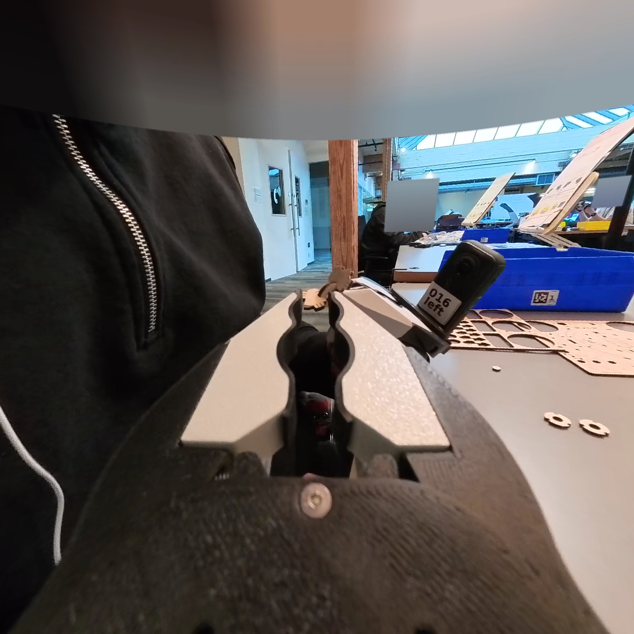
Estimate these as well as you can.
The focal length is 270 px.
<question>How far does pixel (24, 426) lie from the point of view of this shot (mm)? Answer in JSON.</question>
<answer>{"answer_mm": 100}</answer>
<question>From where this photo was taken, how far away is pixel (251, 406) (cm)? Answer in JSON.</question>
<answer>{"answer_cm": 7}</answer>
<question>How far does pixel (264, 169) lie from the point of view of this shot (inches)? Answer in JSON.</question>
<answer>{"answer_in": 178}</answer>
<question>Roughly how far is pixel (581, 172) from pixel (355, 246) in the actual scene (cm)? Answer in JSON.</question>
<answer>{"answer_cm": 124}</answer>
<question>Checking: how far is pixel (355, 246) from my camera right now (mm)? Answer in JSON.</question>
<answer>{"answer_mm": 2036}</answer>
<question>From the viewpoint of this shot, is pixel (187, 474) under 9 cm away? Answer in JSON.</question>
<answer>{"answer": true}</answer>
